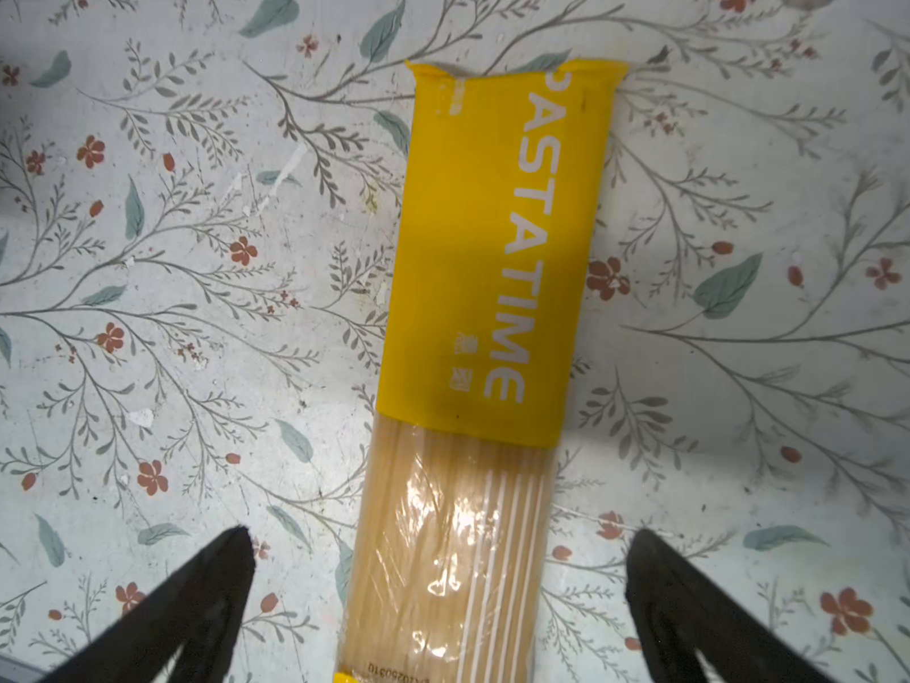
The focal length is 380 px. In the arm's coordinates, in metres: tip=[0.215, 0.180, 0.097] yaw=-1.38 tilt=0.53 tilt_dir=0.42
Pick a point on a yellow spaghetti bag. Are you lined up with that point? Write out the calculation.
Yellow spaghetti bag: pixel (510, 136)
Going straight down, the gripper lands at: (465, 472)
Error right in the picture: about 0.019 m
Error up in the picture: about 0.130 m
Picture right, in the arm's axes = (cos(yaw), sin(yaw)) = (cos(-1.38), sin(-1.38)) = (0.190, -0.982)
Picture up, in the arm's axes = (-sin(yaw), cos(yaw)) = (0.982, 0.190)
Move = error right * picture right + error up * picture up = 0.019 * (0.190, -0.982) + 0.130 * (0.982, 0.190) = (0.131, 0.006) m
Goal = tip + move = (0.215, 0.180) + (0.131, 0.006) = (0.346, 0.186) m
Length of the move = sqrt(0.131^2 + 0.006^2) = 0.131 m
Lined up (within 0.02 m)? 0.131 >= 0.02, so no
